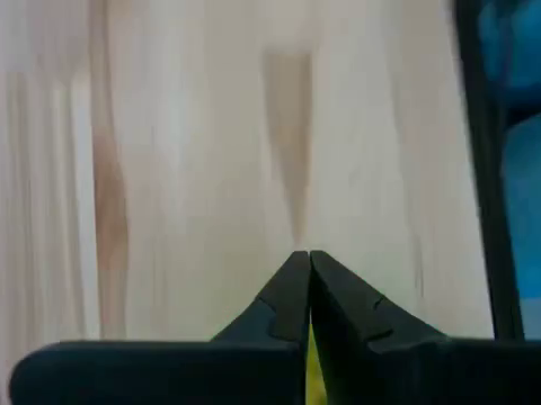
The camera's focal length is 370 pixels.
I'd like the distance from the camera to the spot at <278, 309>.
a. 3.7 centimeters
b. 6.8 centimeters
b
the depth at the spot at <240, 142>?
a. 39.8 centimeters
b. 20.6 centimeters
b
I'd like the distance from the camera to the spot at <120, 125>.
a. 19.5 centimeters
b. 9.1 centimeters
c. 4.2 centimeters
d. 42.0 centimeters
a
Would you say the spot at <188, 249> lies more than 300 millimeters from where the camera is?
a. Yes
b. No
b
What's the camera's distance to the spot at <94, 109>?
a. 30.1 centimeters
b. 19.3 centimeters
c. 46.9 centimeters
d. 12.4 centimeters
b
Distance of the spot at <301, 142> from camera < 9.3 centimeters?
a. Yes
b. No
b
